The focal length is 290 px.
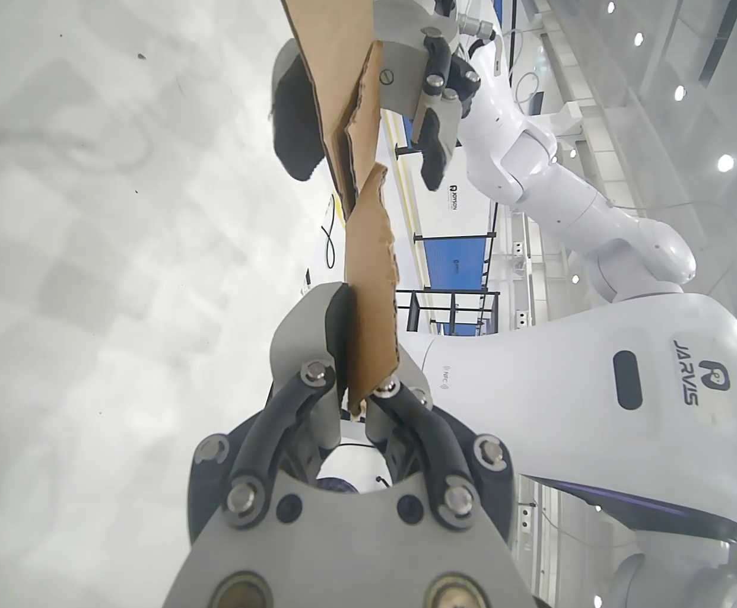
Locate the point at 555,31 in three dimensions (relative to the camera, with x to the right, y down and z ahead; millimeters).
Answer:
(3320, -4817, 4757)

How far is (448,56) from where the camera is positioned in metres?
0.142

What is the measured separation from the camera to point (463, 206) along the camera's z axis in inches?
140.19

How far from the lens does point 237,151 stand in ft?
1.054

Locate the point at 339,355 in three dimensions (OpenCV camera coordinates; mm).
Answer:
(-11, 19, 104)

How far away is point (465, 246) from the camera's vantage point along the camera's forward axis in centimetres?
382.8

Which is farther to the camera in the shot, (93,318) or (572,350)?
(572,350)

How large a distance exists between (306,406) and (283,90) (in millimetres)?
158

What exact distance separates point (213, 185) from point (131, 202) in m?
0.093

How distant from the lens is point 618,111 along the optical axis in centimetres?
439.1

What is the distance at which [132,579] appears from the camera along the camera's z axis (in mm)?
204

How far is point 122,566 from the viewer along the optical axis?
19.8 cm

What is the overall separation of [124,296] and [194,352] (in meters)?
0.089

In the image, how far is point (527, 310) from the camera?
4.910 m

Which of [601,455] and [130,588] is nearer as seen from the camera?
[130,588]

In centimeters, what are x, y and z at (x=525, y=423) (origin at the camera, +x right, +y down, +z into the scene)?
(20.3, 15.5, 36.7)

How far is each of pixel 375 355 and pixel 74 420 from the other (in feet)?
0.772

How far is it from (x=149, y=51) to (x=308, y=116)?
19.3 centimetres

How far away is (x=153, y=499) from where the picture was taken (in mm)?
232

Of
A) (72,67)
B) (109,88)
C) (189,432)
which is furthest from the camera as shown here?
(189,432)

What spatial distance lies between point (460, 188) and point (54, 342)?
375.5 cm

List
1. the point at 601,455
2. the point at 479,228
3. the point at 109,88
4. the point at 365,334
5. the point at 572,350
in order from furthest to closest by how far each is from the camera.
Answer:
the point at 479,228 > the point at 572,350 > the point at 601,455 > the point at 109,88 > the point at 365,334
